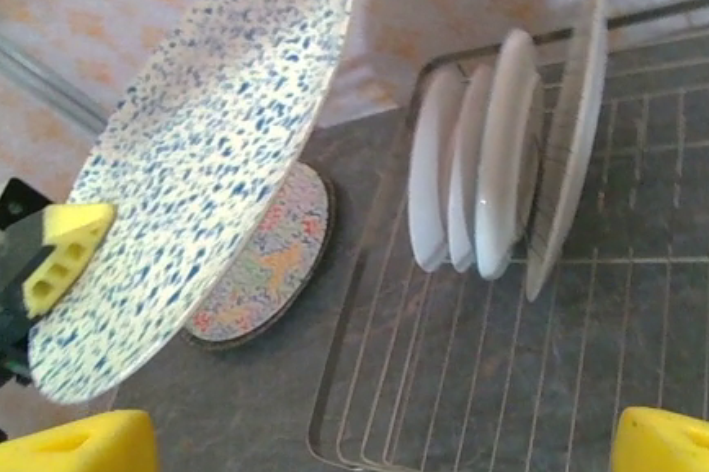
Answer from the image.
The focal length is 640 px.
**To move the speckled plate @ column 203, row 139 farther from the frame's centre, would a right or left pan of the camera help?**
right

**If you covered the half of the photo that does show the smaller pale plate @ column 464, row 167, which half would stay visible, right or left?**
left

